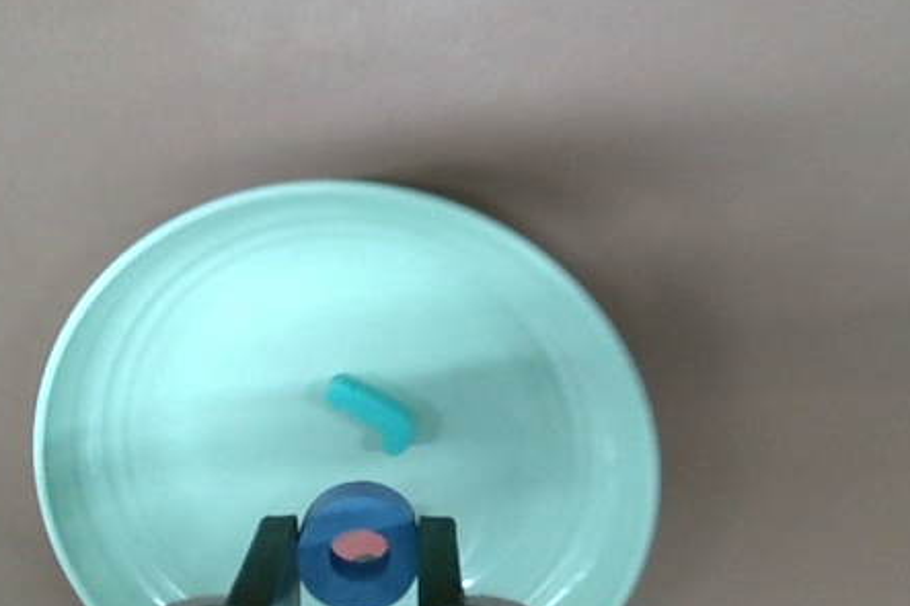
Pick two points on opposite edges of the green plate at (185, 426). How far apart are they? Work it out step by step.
Real size ≈ 18.7 cm
Edges: (38, 412), (650, 415)
Size in pixels = √((650 - 38)² + (415 - 412)²) = 612 px
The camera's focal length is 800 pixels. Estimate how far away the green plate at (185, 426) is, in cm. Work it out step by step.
Depth = focal length · real size / size in pixels = 800 · 18.7 / 612 = 24.4 cm
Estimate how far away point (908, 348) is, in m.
0.253
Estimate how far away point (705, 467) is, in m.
0.267
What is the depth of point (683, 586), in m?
0.279
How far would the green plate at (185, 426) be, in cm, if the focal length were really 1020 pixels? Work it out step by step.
Depth = focal length · real size / size in pixels = 1020 · 18.7 / 612 = 31.2 cm
